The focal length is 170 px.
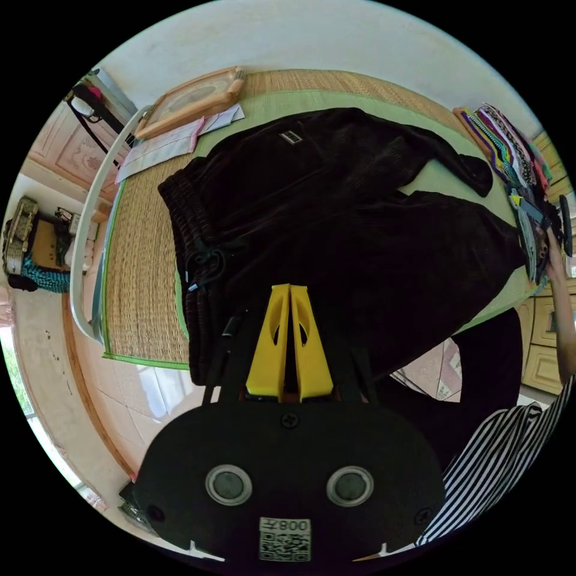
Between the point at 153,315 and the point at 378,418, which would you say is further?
the point at 153,315

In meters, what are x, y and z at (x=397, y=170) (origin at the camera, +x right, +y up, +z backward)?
(0.234, 0.267, -0.262)

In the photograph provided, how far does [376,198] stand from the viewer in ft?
0.82

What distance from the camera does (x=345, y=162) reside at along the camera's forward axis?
265mm

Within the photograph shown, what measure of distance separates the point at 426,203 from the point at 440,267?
0.14 m

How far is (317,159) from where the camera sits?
268 mm

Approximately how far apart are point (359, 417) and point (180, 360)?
330 mm

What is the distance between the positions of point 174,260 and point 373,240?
0.36m

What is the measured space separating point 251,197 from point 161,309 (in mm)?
271

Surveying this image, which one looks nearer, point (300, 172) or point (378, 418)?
point (378, 418)

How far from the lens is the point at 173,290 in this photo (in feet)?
0.90

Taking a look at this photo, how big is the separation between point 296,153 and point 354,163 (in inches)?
4.70

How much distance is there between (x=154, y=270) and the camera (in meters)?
0.28

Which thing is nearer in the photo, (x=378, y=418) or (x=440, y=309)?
(x=378, y=418)

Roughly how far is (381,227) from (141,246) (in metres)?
0.49

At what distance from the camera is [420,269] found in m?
0.24

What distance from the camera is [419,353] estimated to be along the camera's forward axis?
22.7 centimetres

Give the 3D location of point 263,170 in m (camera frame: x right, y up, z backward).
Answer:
(-0.050, 0.228, -0.263)

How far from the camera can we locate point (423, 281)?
238 mm

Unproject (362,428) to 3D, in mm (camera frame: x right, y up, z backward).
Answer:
(24, -46, -43)

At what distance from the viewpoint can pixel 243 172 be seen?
0.851 ft
